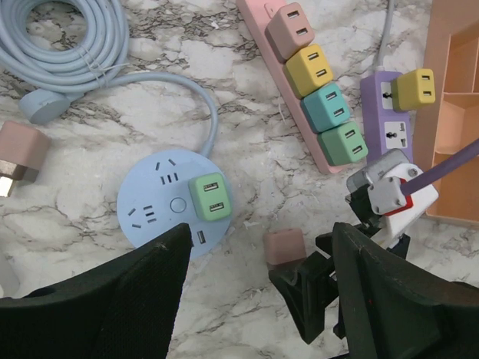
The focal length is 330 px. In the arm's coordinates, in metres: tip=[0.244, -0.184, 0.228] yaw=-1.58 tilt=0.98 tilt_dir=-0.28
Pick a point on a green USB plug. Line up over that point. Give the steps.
Green USB plug: at (210, 195)
Spot straight below the gripper: (205, 217)
Error right in the image ≈ 0.005 m
Error up in the image ≈ 0.019 m
Image right, in the arm's axes = (cos(yaw), sin(yaw)) = (cos(-1.58), sin(-1.58)) = (-0.009, -1.000)
Image up, in the arm's axes = (-sin(yaw), cos(yaw)) = (1.000, -0.009)
Move = error right · image right + error up · image up = 0.005 · (-0.009, -1.000) + 0.019 · (1.000, -0.009) = (0.019, -0.005) m
New position = tip + move = (0.244, -0.184) + (0.019, -0.005) = (0.263, -0.189) m
Distance to move = √(0.019² + (-0.005)²) = 0.01965 m
Already lined up (within 0.02 m)? 0.01965 < 0.02, so yes
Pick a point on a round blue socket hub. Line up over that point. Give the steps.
Round blue socket hub: at (153, 201)
Spot straight below the gripper: (205, 217)
Error right in the image ≈ -0.040 m
Error up in the image ≈ 0.015 m
Image right, in the arm's axes = (cos(yaw), sin(yaw)) = (cos(-1.58), sin(-1.58)) = (-0.009, -1.000)
Image up, in the arm's axes = (-sin(yaw), cos(yaw)) = (1.000, -0.009)
Move = error right · image right + error up · image up = -0.040 · (-0.009, -1.000) + 0.015 · (1.000, -0.009) = (0.015, 0.040) m
New position = tip + move = (0.244, -0.184) + (0.015, 0.040) = (0.259, -0.144) m
Distance to move = √(0.015² + 0.040²) = 0.043 m
Already lined up (within 0.02 m)? 0.043 ≥ 0.02, so no
